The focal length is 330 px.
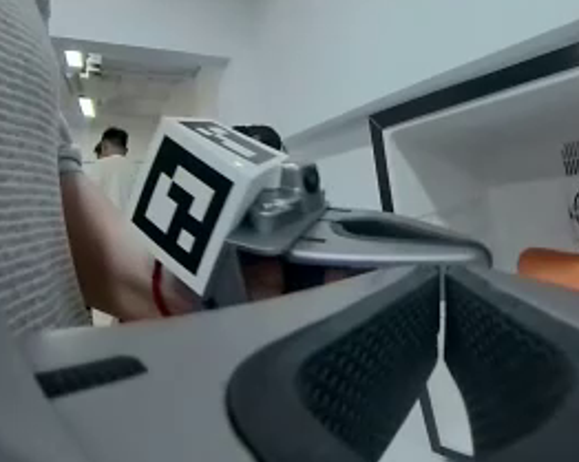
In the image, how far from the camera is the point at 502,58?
766mm

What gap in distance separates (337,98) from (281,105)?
0.582 metres

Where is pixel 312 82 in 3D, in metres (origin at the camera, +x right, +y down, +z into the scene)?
(0.084, -0.751, 1.666)

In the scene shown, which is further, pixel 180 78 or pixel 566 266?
pixel 180 78

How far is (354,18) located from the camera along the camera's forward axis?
1.285 metres

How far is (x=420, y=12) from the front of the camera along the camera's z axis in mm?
959

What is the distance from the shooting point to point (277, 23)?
1.945 meters

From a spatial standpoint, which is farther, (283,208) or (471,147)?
(471,147)

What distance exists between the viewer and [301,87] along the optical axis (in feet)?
5.791

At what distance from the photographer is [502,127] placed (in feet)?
1.093

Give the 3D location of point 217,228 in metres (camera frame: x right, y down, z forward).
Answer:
(-0.034, 0.000, 0.176)

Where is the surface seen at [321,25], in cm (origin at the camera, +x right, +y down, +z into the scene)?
(9.7, -101.8, 151.8)

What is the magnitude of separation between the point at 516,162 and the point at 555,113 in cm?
13.8

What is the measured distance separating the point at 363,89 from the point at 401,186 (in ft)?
3.625

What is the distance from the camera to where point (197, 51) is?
7.227ft

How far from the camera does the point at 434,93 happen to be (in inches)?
11.62

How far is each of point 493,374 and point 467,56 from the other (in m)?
1.070

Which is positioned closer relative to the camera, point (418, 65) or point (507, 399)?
point (507, 399)

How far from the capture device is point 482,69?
0.851 m

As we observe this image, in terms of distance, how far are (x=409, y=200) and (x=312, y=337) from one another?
33.1cm

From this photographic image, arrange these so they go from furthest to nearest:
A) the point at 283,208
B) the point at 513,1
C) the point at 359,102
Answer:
the point at 359,102
the point at 513,1
the point at 283,208

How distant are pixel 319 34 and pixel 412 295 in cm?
176.5

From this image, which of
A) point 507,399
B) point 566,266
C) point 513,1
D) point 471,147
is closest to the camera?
point 507,399
